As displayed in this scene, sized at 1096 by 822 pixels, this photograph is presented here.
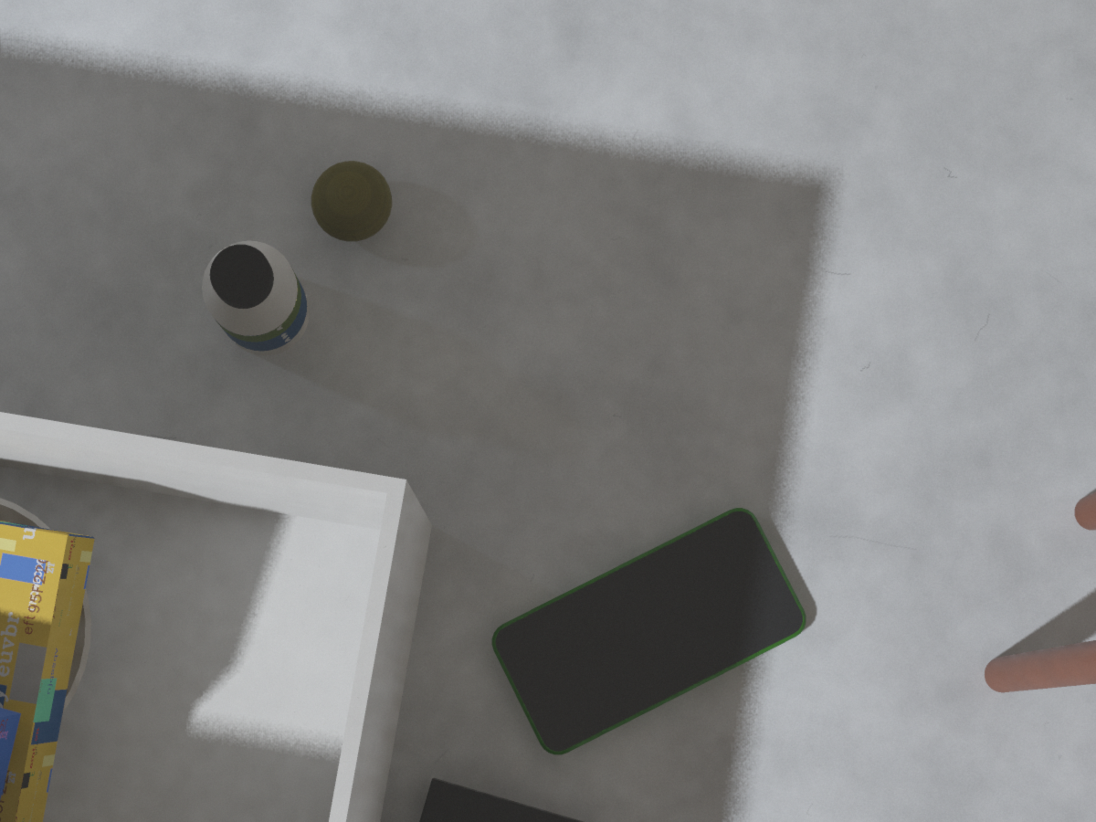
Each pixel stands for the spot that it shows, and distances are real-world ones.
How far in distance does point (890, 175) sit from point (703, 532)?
220 mm

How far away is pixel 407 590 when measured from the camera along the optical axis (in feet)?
3.691

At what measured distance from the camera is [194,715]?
3.960ft

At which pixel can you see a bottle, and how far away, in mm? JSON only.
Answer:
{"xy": [256, 298], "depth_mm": 1136}

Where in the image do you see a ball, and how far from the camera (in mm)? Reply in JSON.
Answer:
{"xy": [351, 201], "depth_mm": 1205}

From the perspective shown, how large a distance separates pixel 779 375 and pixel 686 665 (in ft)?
0.533

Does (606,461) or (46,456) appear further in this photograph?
(606,461)

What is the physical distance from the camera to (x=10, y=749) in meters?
1.103

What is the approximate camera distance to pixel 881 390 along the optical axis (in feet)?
4.047

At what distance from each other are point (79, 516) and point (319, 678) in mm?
153

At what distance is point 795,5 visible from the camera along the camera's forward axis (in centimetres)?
126.3

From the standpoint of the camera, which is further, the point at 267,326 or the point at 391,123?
the point at 391,123

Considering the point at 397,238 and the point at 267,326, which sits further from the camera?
the point at 397,238

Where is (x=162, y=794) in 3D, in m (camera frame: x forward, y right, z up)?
(1.201, -0.200, -0.199)

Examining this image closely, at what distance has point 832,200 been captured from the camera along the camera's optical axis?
124.8cm

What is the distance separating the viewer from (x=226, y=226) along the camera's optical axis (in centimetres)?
124.6

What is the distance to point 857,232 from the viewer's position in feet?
4.086

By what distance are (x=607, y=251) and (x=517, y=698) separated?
0.798 ft

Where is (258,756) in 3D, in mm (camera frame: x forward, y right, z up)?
(1204, -150, -180)
